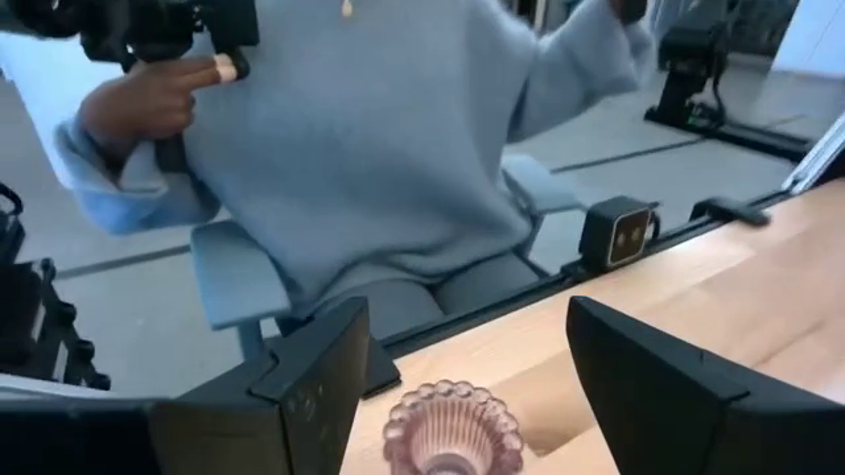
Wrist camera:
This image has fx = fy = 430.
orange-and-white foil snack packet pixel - Not visible.
